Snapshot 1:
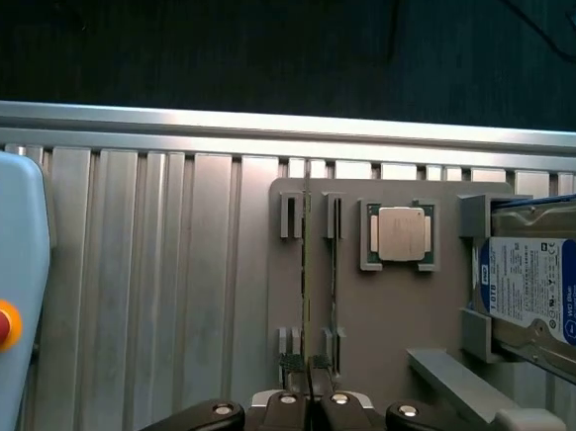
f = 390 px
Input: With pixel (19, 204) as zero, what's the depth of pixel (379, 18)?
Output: approximately 37.1 inches
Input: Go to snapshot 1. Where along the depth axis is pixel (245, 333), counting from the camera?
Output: approximately 12.7 inches
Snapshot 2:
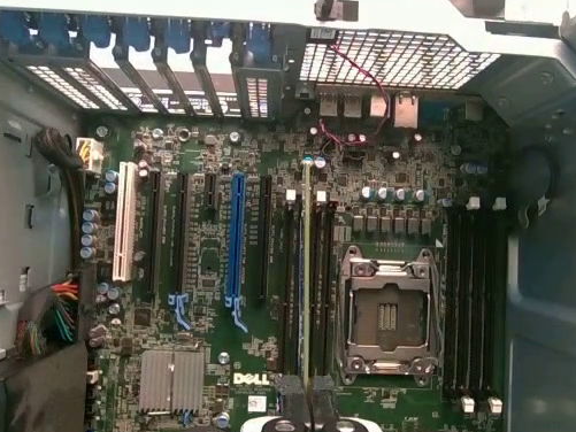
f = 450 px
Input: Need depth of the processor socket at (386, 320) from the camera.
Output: approximately 13.5 inches
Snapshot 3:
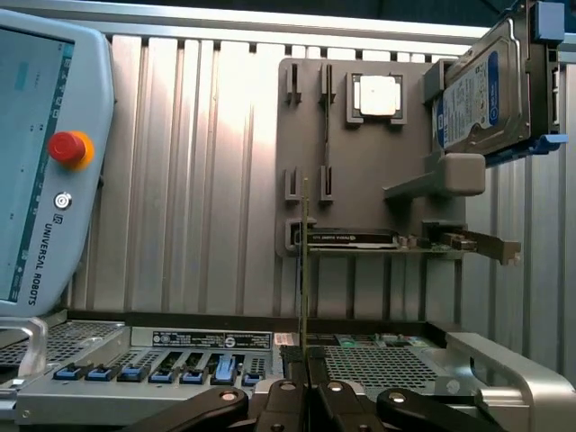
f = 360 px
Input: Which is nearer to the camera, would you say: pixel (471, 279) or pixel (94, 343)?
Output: pixel (94, 343)
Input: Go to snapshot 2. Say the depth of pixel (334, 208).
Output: approximately 13.3 inches
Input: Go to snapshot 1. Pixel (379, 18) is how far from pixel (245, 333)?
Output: approximately 47.2 inches
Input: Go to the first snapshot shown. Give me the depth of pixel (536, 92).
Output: approximately 49.0 inches
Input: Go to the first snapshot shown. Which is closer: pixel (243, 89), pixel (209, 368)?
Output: pixel (209, 368)
